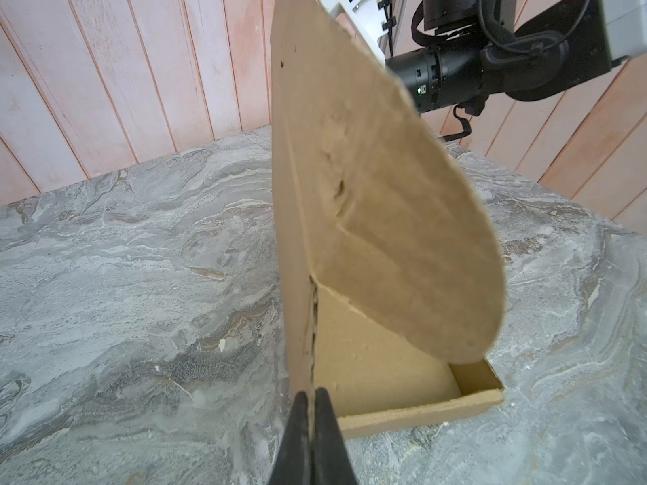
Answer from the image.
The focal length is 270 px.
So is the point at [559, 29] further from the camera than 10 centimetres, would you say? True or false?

true

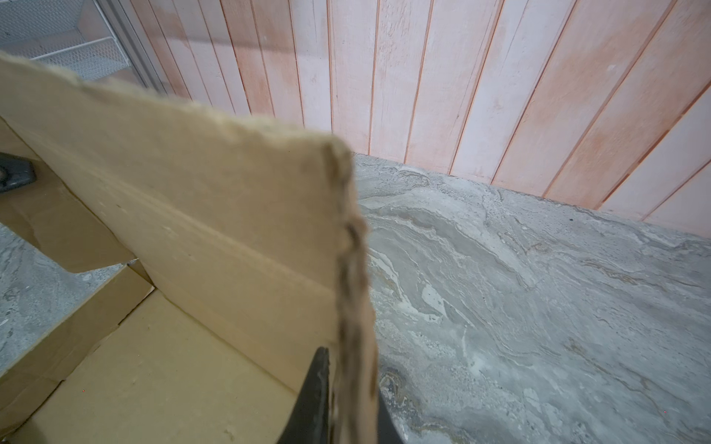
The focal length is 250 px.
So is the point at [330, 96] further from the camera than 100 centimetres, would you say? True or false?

false

